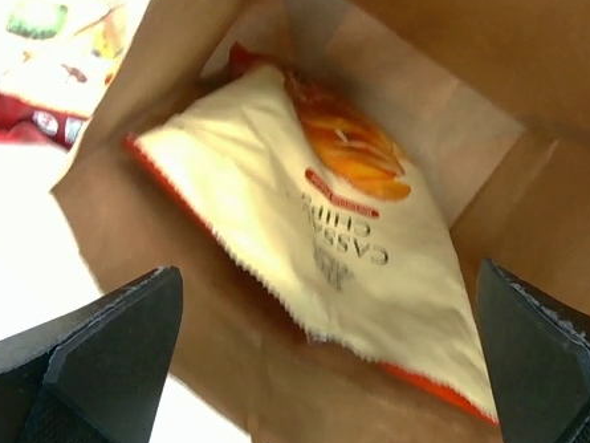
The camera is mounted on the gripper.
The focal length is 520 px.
What distance separates the white-and-red packet at (11, 97) from the camera?
=> 388 mm
How far into the scene is pixel (484, 230), counting from the camera?
=> 362 mm
From the camera's point of view, how much farther is the cream-and-orange chip bag at (332, 210) than pixel (159, 252)?
=> 54 mm
Is pixel (56, 402) nearer to the point the photo was taken from than pixel (495, 175)? (yes/no)
=> Yes
